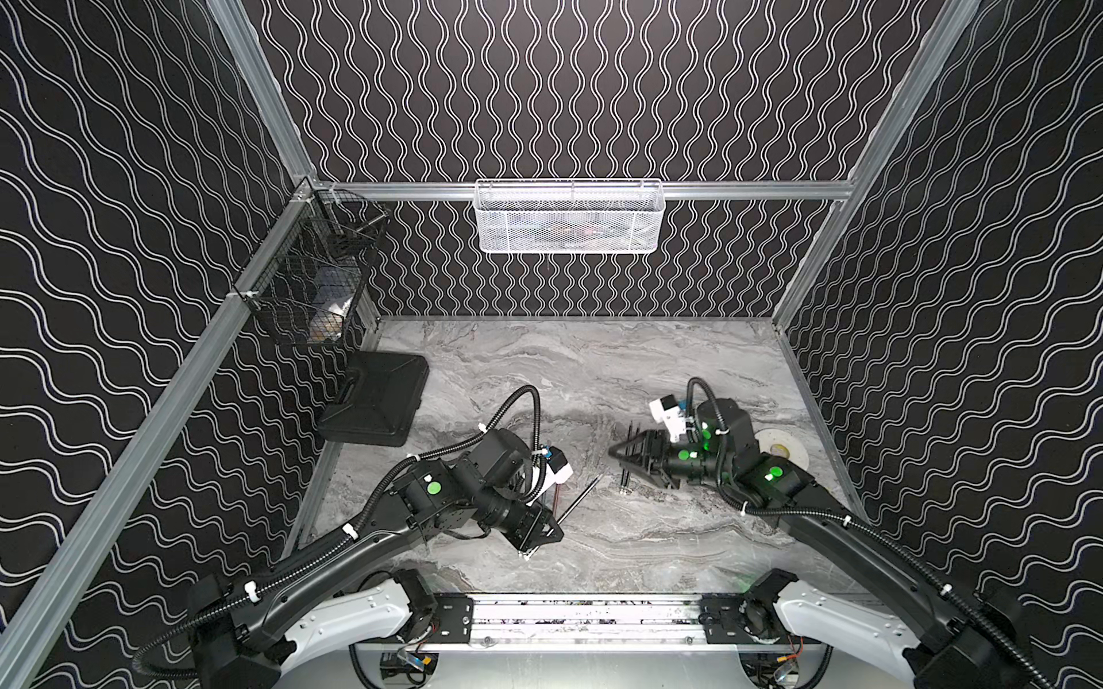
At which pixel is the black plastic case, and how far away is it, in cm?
(382, 390), 100.5 cm
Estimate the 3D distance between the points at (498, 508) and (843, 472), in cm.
85.5
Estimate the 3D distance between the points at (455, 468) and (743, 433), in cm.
38.8
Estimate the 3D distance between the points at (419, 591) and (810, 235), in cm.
114.9
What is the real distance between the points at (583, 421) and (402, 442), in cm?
41.8
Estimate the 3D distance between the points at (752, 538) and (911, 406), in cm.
38.5
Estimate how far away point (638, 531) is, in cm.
86.1
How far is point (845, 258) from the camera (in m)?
1.00
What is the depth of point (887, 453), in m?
0.86
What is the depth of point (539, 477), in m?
0.60
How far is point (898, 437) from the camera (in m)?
0.82
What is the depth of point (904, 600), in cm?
44.1
